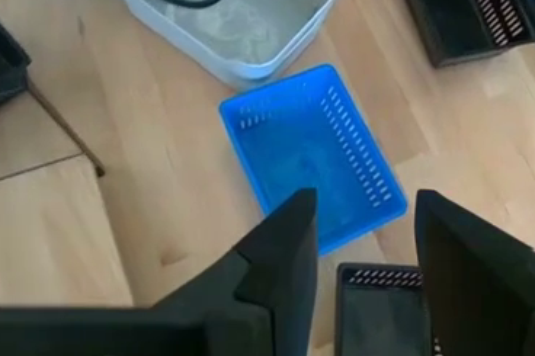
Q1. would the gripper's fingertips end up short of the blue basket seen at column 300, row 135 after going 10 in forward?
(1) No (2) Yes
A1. (2)

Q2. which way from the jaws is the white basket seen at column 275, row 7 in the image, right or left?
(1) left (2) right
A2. (1)

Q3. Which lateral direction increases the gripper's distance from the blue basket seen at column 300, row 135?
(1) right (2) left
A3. (1)

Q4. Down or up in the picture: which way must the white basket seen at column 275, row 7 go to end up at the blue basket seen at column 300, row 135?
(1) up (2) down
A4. (2)

